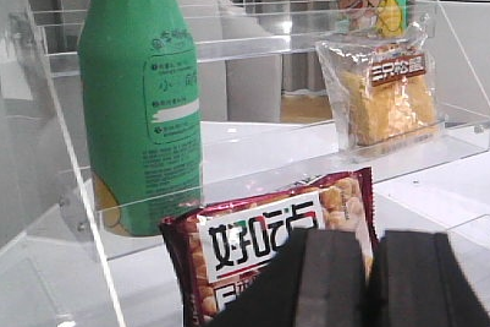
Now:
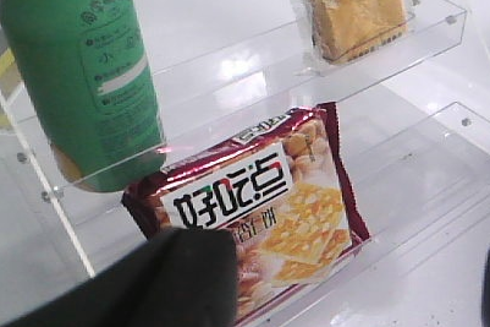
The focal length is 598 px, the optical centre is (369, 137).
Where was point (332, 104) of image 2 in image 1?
[368, 170]
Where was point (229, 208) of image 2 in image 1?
[261, 249]
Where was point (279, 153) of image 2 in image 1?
[315, 203]
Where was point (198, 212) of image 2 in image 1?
[231, 246]
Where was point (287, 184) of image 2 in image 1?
hidden
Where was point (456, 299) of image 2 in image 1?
out of view
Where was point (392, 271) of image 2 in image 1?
out of view
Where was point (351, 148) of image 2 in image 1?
hidden
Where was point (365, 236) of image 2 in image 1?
hidden
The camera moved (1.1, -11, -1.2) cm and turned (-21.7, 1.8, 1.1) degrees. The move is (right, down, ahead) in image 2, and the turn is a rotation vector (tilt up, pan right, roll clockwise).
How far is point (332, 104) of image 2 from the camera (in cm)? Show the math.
Same point in image 1: (368, 170)
Lens distortion: small
With the camera's turn undone = (368, 170) rotated by (21.7, -1.8, -1.1) degrees = (347, -63)
Parallax in y = -63 − 104 = -167 px
Pixels from centre = -63 − 137 = -200 px
Depth = (focal length × move down − pixels from centre × move ahead) ÷ parallax = (598 × (-11) − (-200) × (-1.2)) ÷ (-167) = (-6578 − 240) ÷ (-167) = -6818 ÷ (-167) = 40.8 cm
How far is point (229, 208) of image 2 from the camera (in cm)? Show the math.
Same point in image 1: (261, 249)
Lens distortion: small
With the camera's turn undone = (261, 249) rotated by (21.7, -1.8, -1.1) degrees = (241, 22)
Parallax in y = 22 − 208 = -186 px
Pixels from centre = 22 − 137 = -115 px
Depth = (focal length × move down − pixels from centre × move ahead) ÷ parallax = (598 × (-11) − (-115) × (-1.2)) ÷ (-186) = (-6578 − 138) ÷ (-186) = -6716 ÷ (-186) = 36.1 cm
